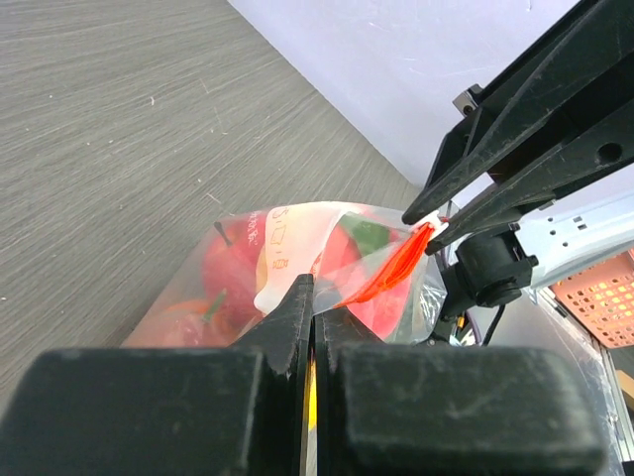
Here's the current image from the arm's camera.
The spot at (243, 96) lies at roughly 55 centimetres from the camera.
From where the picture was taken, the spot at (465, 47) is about 64 centimetres away.
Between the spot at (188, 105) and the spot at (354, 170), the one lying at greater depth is the spot at (354, 170).
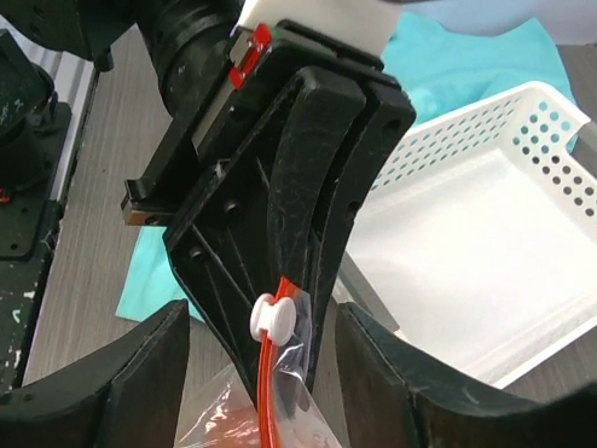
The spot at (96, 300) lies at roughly 40 centimetres from the camera.
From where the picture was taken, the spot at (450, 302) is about 43 centimetres away.
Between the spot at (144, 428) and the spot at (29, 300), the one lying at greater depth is the spot at (29, 300).
